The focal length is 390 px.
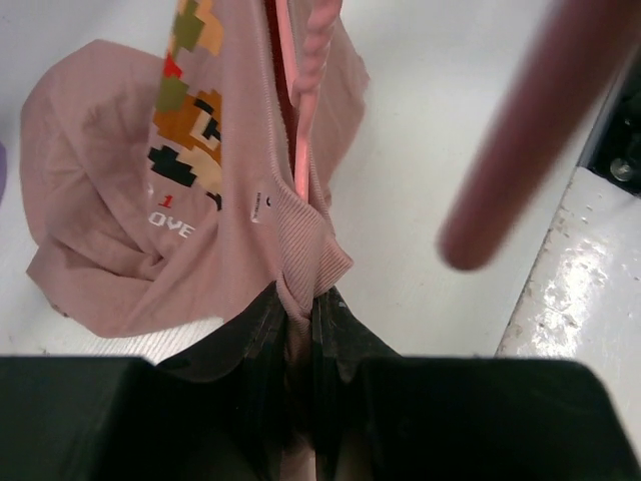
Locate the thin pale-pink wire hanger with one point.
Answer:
[319,45]

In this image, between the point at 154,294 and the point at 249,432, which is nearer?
the point at 249,432

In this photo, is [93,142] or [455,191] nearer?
[93,142]

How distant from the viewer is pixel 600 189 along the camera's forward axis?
0.46 meters

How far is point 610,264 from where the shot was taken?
450 mm

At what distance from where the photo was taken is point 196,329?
0.40 meters

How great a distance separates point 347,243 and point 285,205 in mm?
311

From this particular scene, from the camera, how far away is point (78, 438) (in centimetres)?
3.0

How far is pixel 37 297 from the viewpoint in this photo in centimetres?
38.6

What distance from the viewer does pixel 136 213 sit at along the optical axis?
1.275ft

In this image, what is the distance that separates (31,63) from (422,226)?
464 mm

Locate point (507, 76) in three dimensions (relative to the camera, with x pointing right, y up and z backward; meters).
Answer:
(0.235, 0.209, -0.477)

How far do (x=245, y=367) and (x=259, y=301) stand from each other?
0.05 metres

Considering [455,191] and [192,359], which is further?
[455,191]

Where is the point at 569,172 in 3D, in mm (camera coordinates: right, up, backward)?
(304, 89, -465)

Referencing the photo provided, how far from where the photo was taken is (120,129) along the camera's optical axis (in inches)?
15.52

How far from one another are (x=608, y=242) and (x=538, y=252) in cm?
9.0

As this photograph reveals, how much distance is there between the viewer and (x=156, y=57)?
0.41 m
